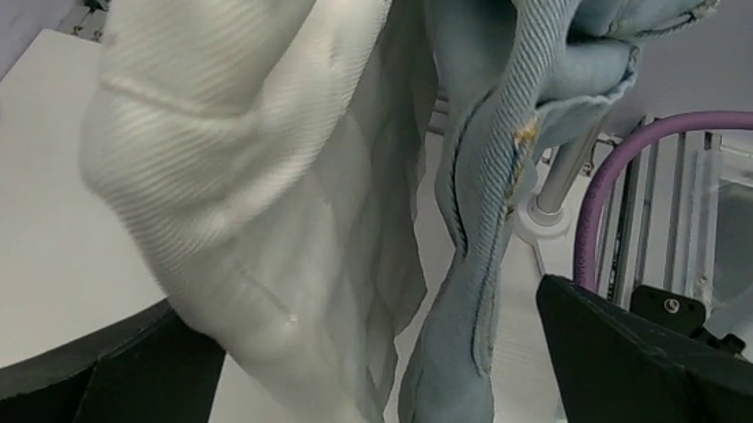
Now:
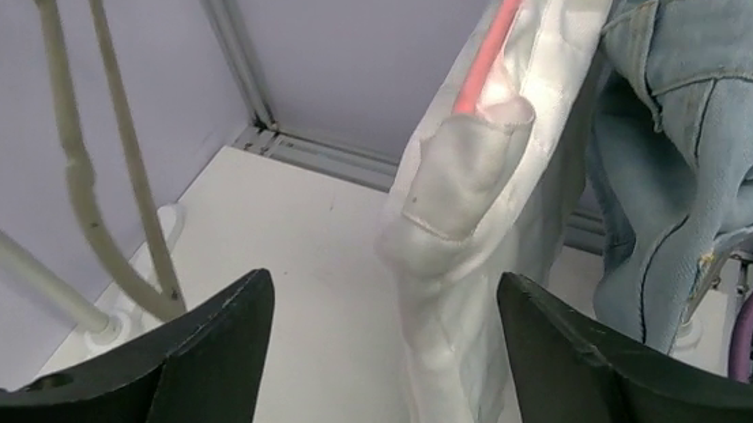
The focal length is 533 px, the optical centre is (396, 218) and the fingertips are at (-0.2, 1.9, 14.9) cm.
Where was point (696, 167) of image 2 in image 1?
[517, 1]
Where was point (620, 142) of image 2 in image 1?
out of view
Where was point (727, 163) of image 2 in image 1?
out of view
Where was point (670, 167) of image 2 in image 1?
[503, 19]
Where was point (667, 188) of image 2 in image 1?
[492, 43]
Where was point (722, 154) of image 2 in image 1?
out of view
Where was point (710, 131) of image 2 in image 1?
out of view
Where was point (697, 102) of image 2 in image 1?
out of view
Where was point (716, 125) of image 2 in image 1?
out of view
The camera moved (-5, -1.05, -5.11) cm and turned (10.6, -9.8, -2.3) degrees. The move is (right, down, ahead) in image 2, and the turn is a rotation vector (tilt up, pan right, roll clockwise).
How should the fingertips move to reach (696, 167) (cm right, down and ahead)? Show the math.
Same point in image 1: (517, 1)
Lens distortion: small
With the camera's turn undone = (517, 1) rotated by (-10.6, 9.8, 2.3) degrees = (615, 107)
Parallax in x = 615 - 696 = -81 px
Pixels from centre = 615 - 396 = 219 px
Depth = (focal length × move right - pixels from centre × move ahead) / parallax = (533 × (-5) - 219 × (-5.11)) / (-81) = (-2665 - (-1119.09)) / (-81) = -1545.91 / (-81) = 19.1 cm
Right of the camera = (x - centre x) × depth / focal length = (696 - 396) × 19.1 / 533 = 10.8 cm
Down from the camera = (y - centre y) × depth / focal length = (167 - 218) × 19.1 / 533 = -1.8 cm
From the fingertips = (right, down, depth) - fingertips = (10.8, -1.8, 19.1) - (-0.2, 1.9, 14.9) = (11.0, -3.7, 4.2) cm
Between the fingers? no
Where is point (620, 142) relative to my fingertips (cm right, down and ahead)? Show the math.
Same point in image 1: out of view, so can't triangulate
Estimated depth ≈ 24.5 cm
Right of the camera = (x - centre x) × depth / focal length = (620 - 396) × 24.5 / 533 = 10.3 cm
Down from the camera = (y - centre y) × depth / focal length = (142 - 218) × 24.5 / 533 = -3.5 cm
From the fingertips = (right, down, depth) - fingertips = (10.3, -3.5, 24.5) - (-0.2, 1.9, 14.9) = (10.5, -5.4, 9.6) cm
Between the fingers? no
